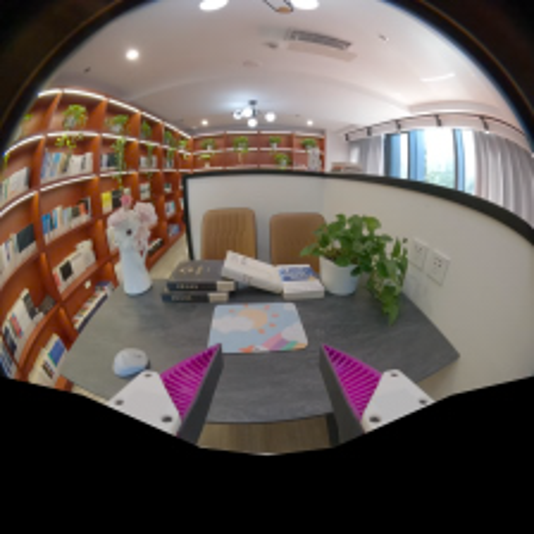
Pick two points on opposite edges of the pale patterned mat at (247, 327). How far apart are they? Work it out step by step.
Actual span ≈ 26.1 cm
Opposite edges: (210, 327), (303, 327)
Apparent span = 303 − 210 = 93 px
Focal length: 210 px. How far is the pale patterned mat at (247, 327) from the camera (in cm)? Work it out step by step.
Depth = focal length × actual span / apparent span = 210 × 26.1 / 93 = 58.9 cm
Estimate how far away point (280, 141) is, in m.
4.195
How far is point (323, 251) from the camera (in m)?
0.680
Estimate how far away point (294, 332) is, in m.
0.543
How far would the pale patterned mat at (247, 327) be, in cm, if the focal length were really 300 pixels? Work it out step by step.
Depth = focal length × actual span / apparent span = 300 × 26.1 / 93 = 84.2 cm
